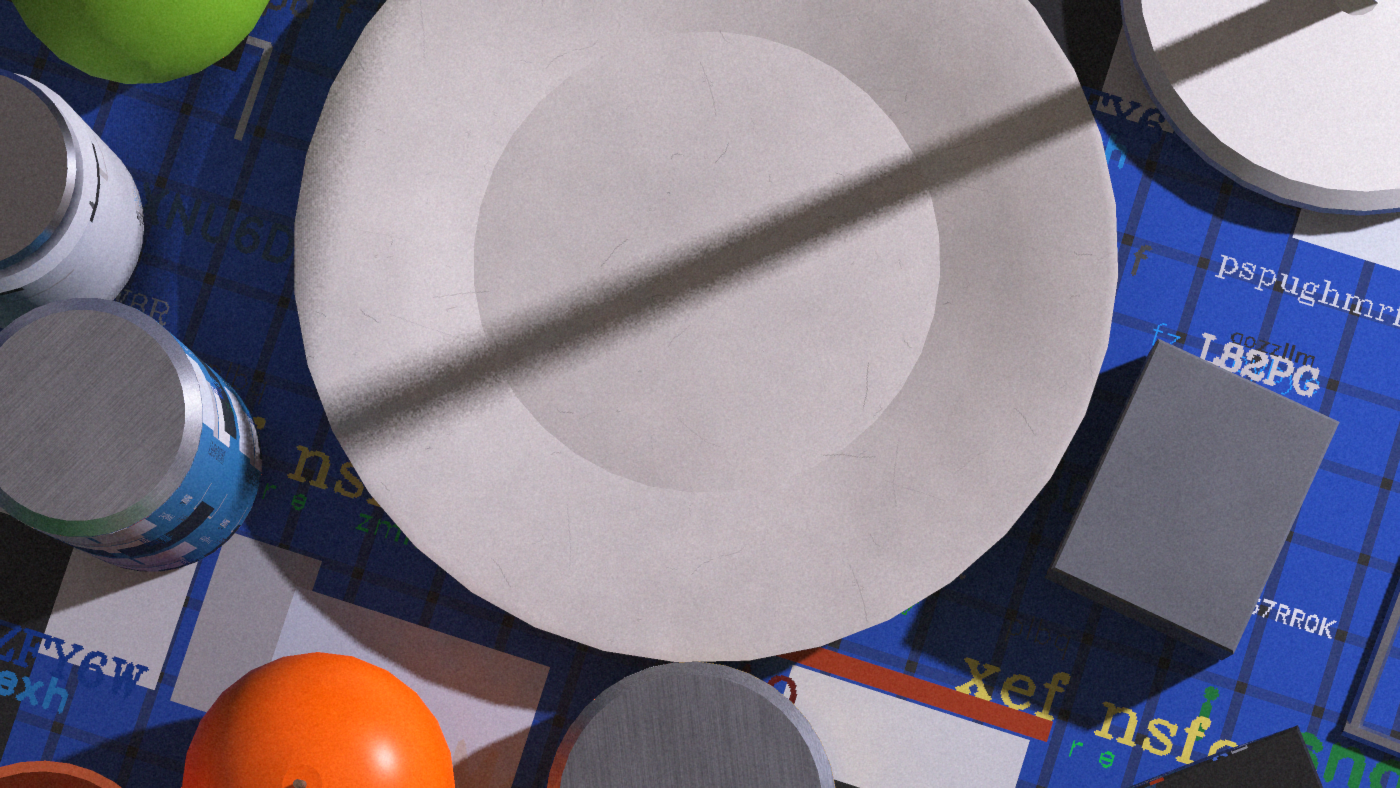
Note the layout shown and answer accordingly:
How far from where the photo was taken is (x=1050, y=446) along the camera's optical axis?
1127mm

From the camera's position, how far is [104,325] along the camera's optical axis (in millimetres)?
1040

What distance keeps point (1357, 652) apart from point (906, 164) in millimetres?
200

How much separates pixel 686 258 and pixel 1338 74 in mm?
204

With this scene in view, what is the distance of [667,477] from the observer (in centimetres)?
114.8

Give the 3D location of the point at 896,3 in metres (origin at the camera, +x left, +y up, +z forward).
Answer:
(-0.060, 0.119, 1.156)

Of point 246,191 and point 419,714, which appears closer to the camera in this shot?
point 419,714

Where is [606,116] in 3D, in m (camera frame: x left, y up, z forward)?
(0.029, 0.085, 1.163)

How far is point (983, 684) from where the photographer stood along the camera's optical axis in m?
1.142

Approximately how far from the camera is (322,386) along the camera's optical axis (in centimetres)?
113.6

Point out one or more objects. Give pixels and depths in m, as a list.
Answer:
- plate [705, 301]: 1.155 m

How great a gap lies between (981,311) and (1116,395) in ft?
0.159

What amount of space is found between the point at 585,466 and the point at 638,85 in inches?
4.66

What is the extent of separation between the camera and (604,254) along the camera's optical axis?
1158 mm

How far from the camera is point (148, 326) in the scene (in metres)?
1.041

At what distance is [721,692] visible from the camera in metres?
1.109
